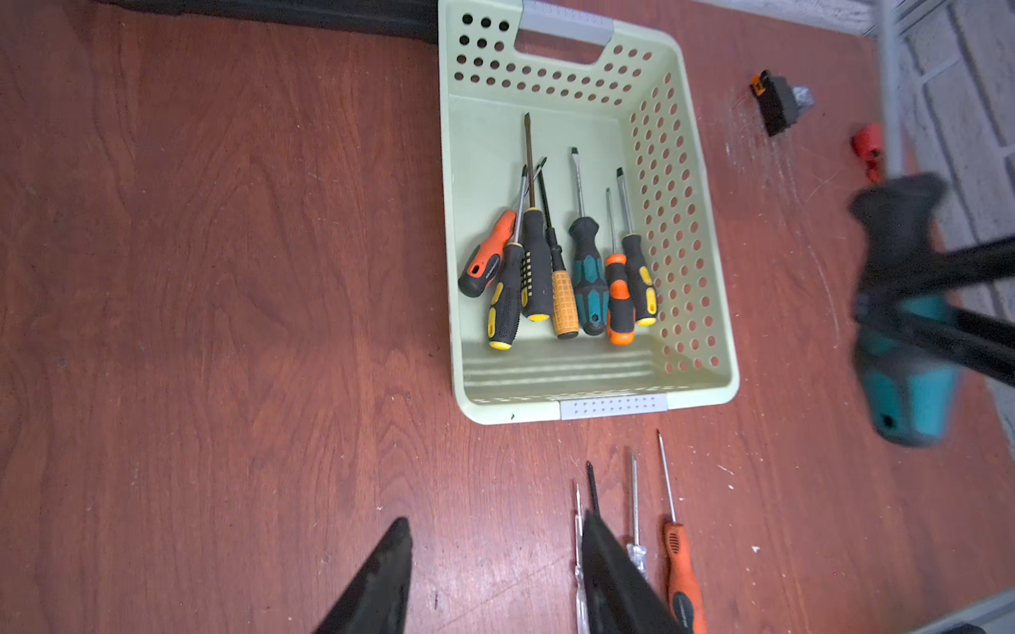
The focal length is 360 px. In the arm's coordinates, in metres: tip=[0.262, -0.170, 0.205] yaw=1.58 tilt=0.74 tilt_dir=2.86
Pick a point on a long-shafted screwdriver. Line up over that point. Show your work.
Long-shafted screwdriver: pixel (639, 278)
Where the gripper would land: (438, 450)
Offset right in the picture ≈ 0.178 m
Offset up in the picture ≈ 0.141 m
Picture right, in the arm's axes = (cos(yaw), sin(yaw)) = (cos(1.58), sin(1.58)) = (-0.009, 1.000)
Picture up, in the arm's axes = (-sin(yaw), cos(yaw)) = (-1.000, -0.009)
Move = offset right × picture right + offset up × picture up = 0.178 × (-0.009, 1.000) + 0.141 × (-1.000, -0.009) = (-0.143, 0.177) m
New position = tip + move = (0.262, -0.170) + (-0.143, 0.177) = (0.119, 0.007) m
Length of the move = √((-0.143)² + 0.177²) = 0.228 m
Lined up to begin with (within 0.02 m)? 0.228 ≥ 0.02, so no
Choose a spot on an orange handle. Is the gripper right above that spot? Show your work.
Orange handle: pixel (674, 533)
Where the gripper would land: (438, 450)
Offset right in the picture ≈ 0.199 m
Offset up in the picture ≈ -0.066 m
Picture right, in the arm's axes = (cos(yaw), sin(yaw)) = (cos(1.58), sin(1.58)) = (-0.009, 1.000)
Picture up, in the arm's axes = (-sin(yaw), cos(yaw)) = (-1.000, -0.009)
Move = offset right × picture right + offset up × picture up = 0.199 × (-0.009, 1.000) + (-0.066) × (-1.000, -0.009) = (0.064, 0.200) m
New position = tip + move = (0.262, -0.170) + (0.064, 0.200) = (0.326, 0.030) m
Length of the move = √(0.064² + 0.200²) = 0.210 m
Lined up (within 0.02 m)? 0.210 ≥ 0.02, so no
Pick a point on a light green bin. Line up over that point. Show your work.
Light green bin: pixel (611, 106)
Where the gripper would land: (438, 450)
Offset right in the picture ≈ 0.165 m
Offset up in the picture ≈ 0.320 m
Picture right, in the arm's axes = (cos(yaw), sin(yaw)) = (cos(1.58), sin(1.58)) = (-0.009, 1.000)
Picture up, in the arm's axes = (-sin(yaw), cos(yaw)) = (-1.000, -0.009)
Move = offset right × picture right + offset up × picture up = 0.165 × (-0.009, 1.000) + 0.320 × (-1.000, -0.009) = (-0.321, 0.162) m
New position = tip + move = (0.262, -0.170) + (-0.321, 0.162) = (-0.059, -0.008) m
Length of the move = √((-0.321)² + 0.162²) = 0.360 m
Lined up to begin with (within 0.02 m)? 0.360 ≥ 0.02, so no
